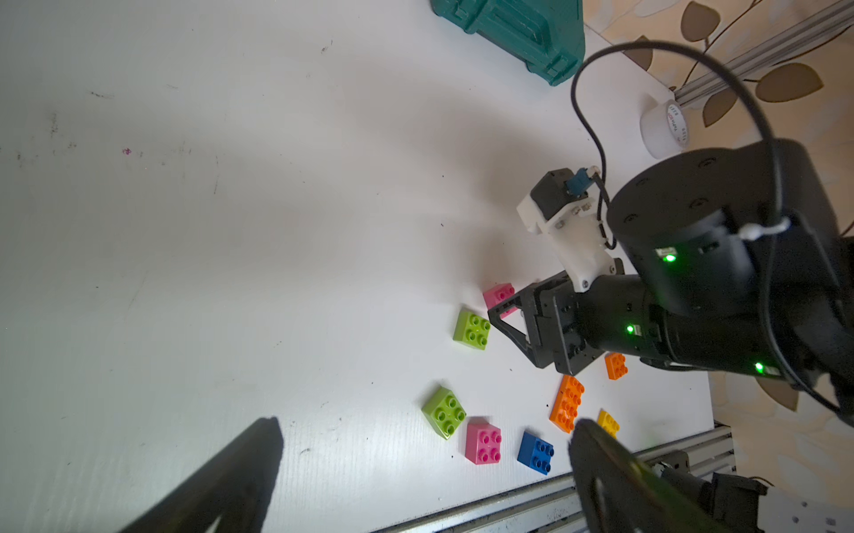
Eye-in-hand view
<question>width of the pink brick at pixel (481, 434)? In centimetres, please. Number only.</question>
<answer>3.7</answer>
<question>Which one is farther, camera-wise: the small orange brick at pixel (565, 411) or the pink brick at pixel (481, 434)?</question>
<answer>small orange brick</answer>
